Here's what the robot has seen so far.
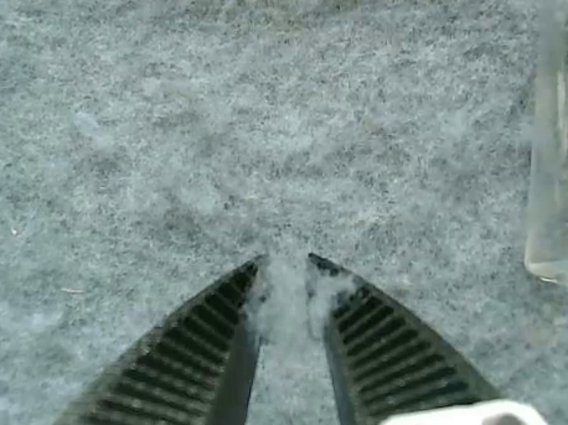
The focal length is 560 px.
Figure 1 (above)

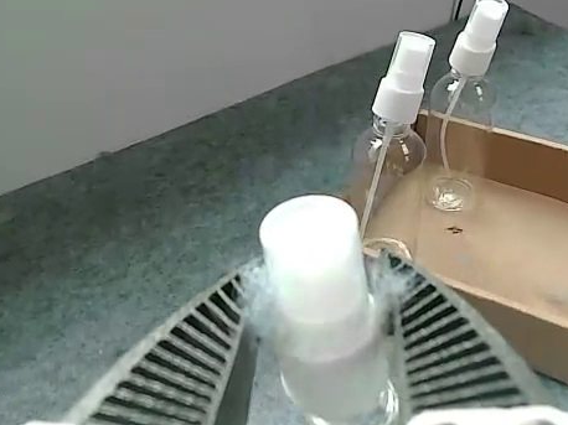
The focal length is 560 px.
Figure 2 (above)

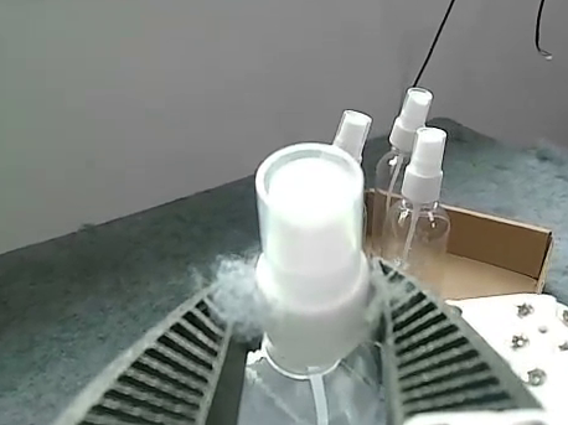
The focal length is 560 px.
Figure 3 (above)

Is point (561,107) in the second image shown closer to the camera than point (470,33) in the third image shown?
yep
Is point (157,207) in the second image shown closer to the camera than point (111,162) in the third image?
yep
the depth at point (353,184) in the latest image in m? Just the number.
0.100
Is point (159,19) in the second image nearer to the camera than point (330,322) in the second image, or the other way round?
point (330,322) in the second image
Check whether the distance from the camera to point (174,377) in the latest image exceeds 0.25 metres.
nope
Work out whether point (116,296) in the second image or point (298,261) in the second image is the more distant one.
point (116,296) in the second image
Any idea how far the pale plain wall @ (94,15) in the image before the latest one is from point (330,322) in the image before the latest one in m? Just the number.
0.365
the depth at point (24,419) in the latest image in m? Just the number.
0.329
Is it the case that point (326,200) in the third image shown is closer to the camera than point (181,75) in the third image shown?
yep
